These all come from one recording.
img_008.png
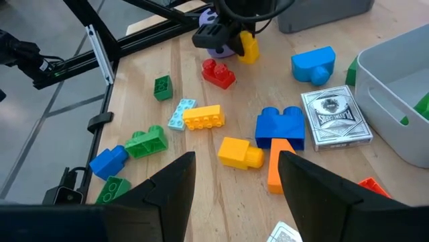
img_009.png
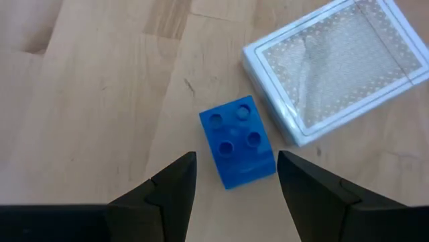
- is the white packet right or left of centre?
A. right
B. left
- A. right
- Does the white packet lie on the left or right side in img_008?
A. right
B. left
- A. right
